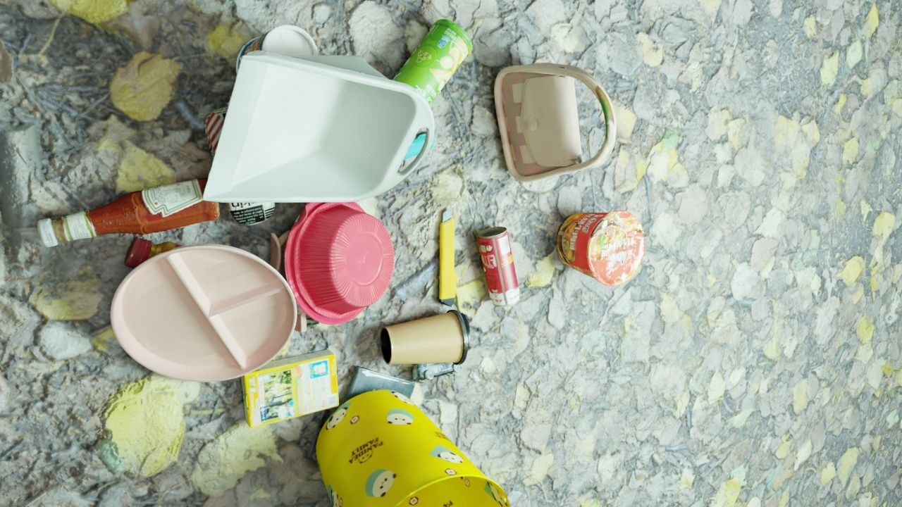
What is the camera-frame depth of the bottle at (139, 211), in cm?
81.9
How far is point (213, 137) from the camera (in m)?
0.86
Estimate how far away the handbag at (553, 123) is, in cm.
102.5
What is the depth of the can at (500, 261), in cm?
112.3
